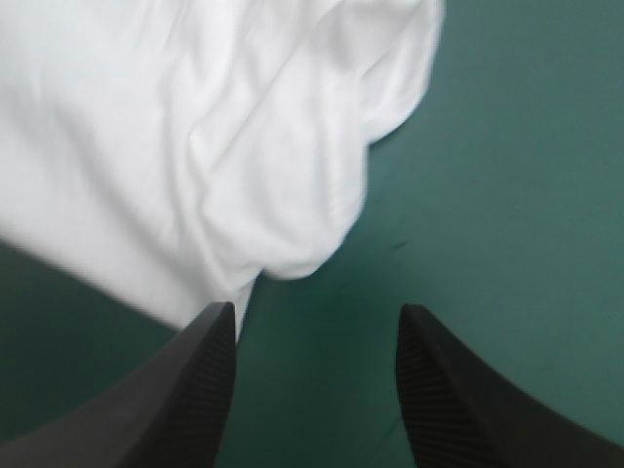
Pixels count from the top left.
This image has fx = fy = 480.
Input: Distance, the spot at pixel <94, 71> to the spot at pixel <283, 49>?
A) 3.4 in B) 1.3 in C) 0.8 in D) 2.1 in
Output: A) 3.4 in
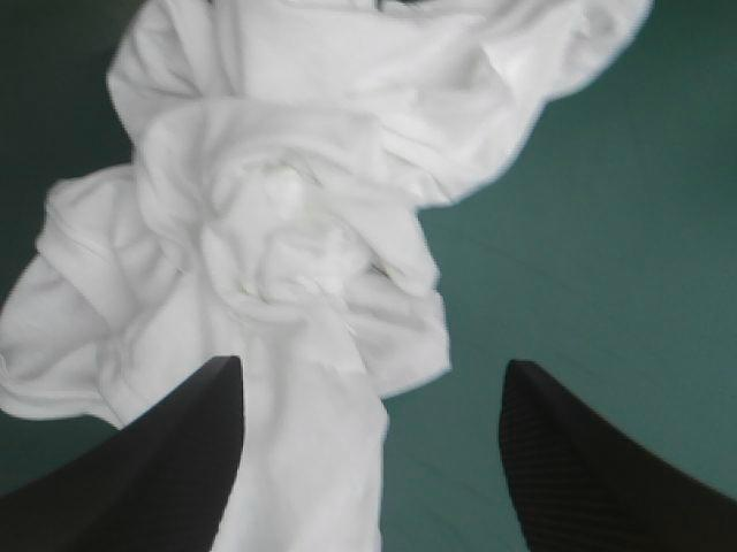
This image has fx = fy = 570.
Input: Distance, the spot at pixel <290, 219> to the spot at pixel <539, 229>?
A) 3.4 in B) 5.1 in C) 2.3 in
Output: B) 5.1 in
